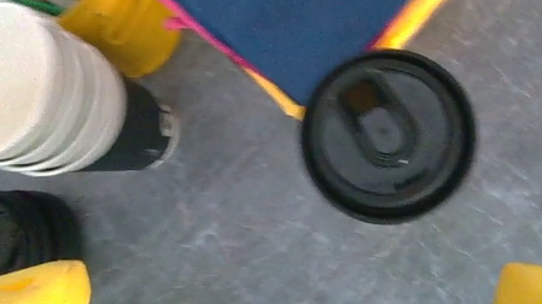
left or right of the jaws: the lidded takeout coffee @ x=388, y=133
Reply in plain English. With the gripper as reference, the lidded takeout coffee @ x=388, y=133 sits to the right.
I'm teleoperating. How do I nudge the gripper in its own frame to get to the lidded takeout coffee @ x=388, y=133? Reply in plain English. The TCP reaches the lidded takeout coffee @ x=388, y=133 after a tool-frame translation of 1.8 inches right, 1.5 inches down and 5.1 inches forward.
